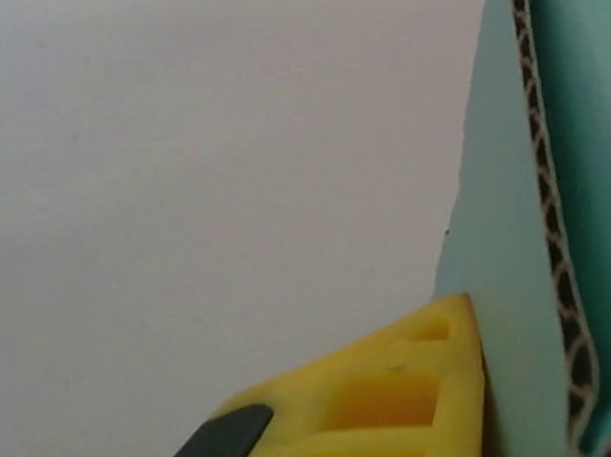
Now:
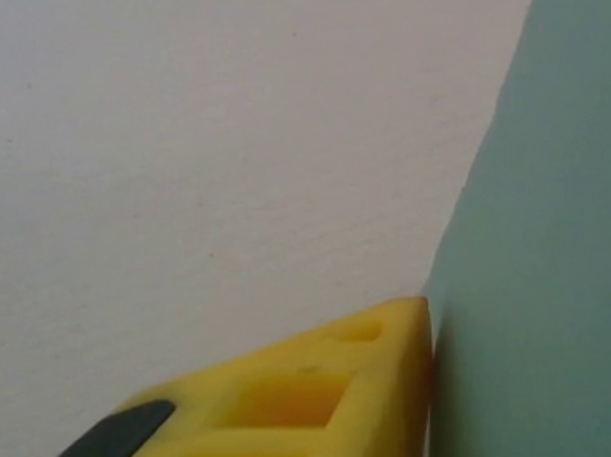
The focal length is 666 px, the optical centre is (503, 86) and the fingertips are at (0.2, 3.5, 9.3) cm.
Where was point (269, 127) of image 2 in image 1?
[280, 141]
